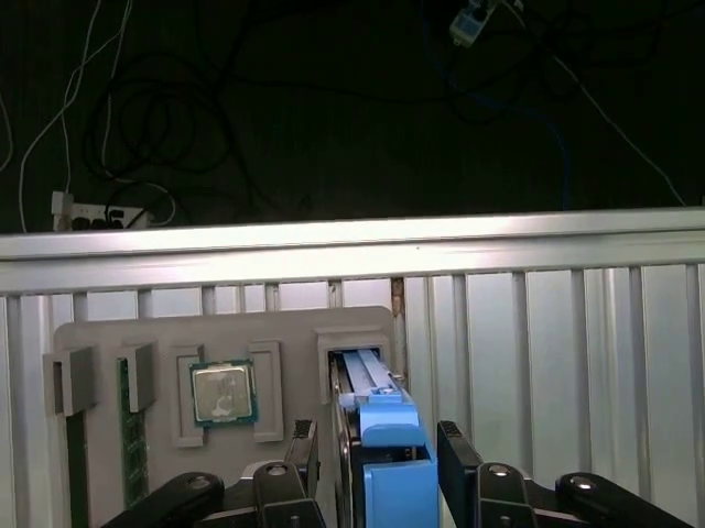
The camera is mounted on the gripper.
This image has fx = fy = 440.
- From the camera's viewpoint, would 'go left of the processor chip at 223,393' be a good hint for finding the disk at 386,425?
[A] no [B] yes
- [A] no
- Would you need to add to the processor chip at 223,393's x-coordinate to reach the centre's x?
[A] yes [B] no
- [A] yes
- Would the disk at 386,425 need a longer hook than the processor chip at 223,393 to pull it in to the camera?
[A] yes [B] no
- [B] no
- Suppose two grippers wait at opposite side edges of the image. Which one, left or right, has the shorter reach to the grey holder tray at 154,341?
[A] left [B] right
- [A] left
